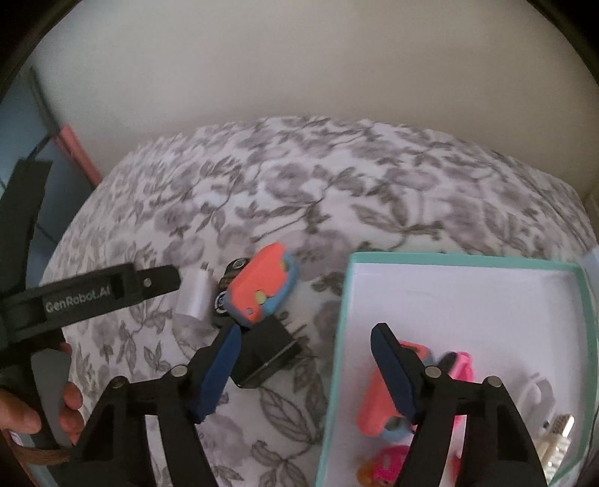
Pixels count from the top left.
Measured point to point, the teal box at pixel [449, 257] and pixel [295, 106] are 41.6cm apart.
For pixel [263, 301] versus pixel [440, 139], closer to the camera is pixel [263, 301].
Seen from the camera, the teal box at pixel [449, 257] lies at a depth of 15.8cm.
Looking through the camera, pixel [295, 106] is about 39.3cm away.
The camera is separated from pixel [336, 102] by 35.9cm.
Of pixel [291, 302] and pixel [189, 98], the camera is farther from pixel [189, 98].
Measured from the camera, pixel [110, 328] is 21.4cm away.
